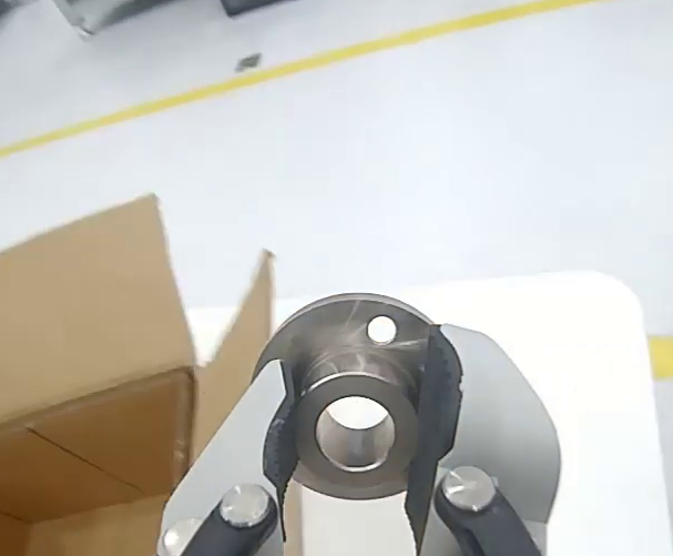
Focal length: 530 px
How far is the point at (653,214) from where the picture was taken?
approx. 1.29 m

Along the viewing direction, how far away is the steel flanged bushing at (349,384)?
approx. 0.12 m

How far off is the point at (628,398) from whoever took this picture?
approx. 0.39 m

